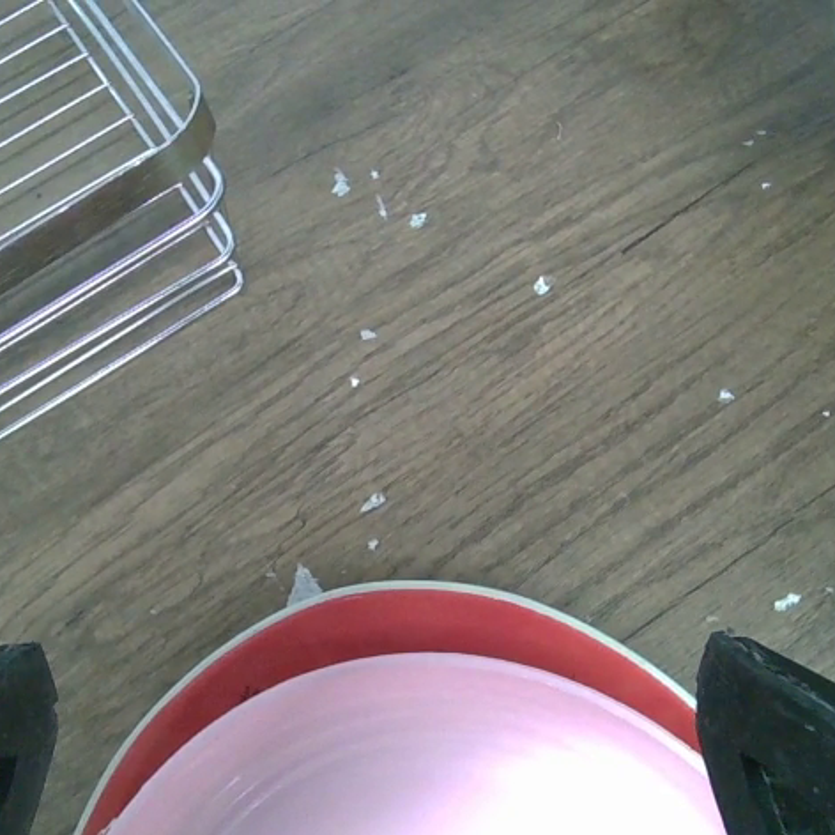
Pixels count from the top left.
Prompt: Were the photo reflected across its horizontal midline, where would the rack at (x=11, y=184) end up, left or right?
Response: Left

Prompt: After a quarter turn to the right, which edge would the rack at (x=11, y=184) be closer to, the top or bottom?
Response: Top

